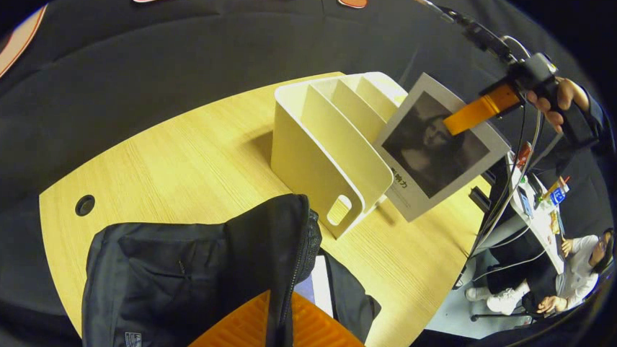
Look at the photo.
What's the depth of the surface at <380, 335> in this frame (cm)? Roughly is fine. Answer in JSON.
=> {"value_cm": 29}
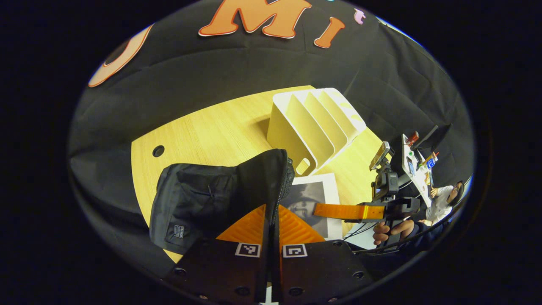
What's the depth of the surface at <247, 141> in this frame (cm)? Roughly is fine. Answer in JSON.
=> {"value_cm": 48}
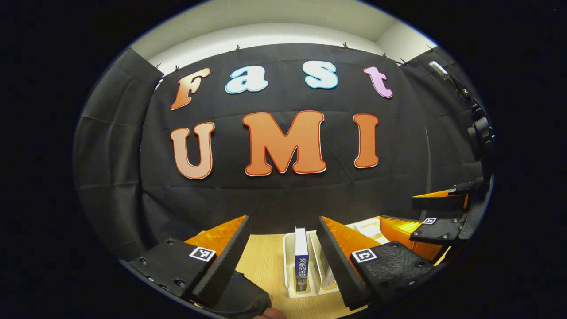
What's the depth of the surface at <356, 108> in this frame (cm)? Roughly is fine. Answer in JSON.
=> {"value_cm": 61}
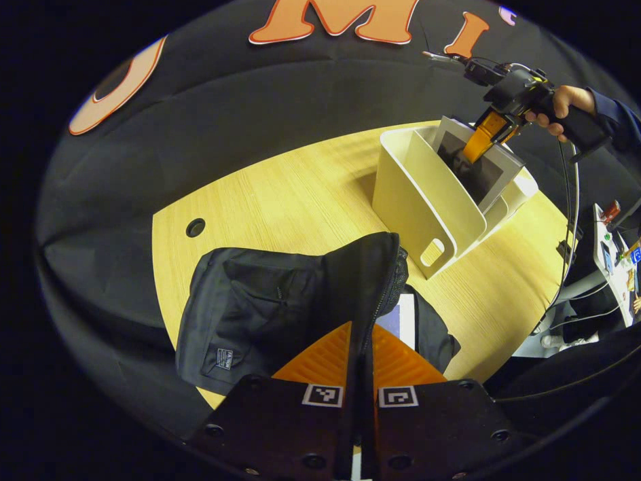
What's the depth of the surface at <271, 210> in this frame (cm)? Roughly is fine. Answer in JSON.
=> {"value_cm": 49}
